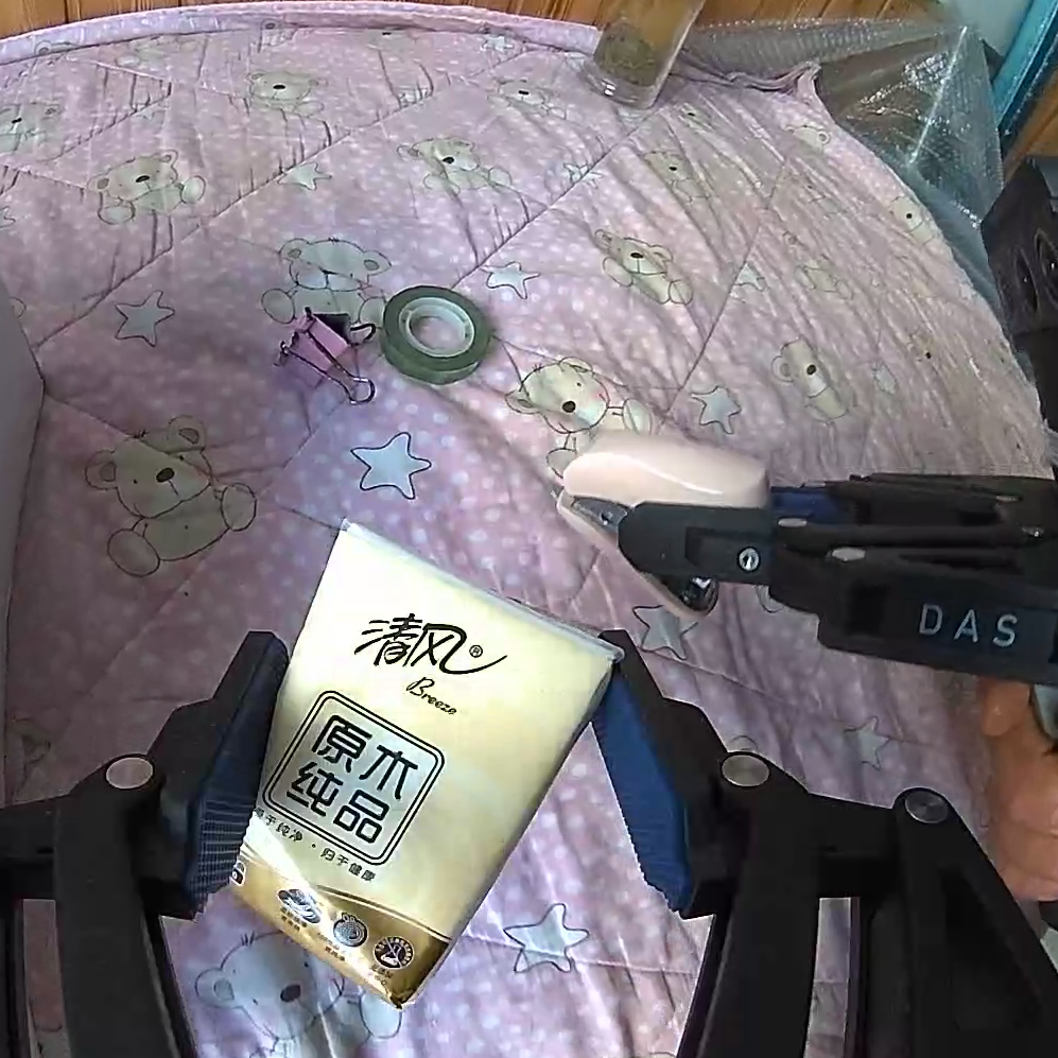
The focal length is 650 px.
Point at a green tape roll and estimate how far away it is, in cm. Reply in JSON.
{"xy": [439, 333], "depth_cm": 28.5}
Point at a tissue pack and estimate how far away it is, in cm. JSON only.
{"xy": [405, 776], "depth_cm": 9.3}
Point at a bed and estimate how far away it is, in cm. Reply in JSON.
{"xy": [649, 203], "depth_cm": 37.9}
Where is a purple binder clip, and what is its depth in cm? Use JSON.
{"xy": [326, 357], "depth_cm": 25.3}
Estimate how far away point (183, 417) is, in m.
0.243
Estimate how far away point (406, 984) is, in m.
0.085
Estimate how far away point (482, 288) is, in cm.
30.7
